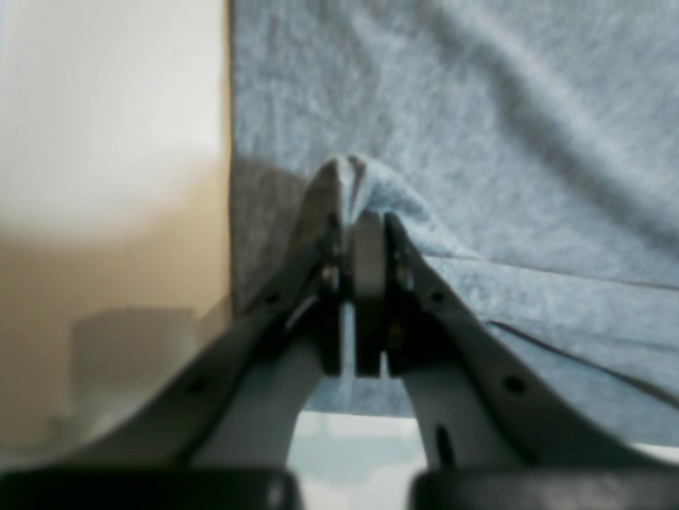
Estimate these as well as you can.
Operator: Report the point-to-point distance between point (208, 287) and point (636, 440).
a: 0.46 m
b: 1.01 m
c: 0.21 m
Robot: c
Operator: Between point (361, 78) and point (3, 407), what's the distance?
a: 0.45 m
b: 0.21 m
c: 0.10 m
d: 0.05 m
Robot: b
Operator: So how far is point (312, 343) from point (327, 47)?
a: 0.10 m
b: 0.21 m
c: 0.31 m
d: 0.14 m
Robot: d
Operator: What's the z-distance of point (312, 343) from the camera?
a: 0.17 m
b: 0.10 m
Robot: b
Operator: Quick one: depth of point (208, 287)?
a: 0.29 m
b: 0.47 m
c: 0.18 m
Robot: c
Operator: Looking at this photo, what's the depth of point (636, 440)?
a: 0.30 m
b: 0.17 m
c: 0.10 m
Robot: b
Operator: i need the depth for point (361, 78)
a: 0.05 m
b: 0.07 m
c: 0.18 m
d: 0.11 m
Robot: c
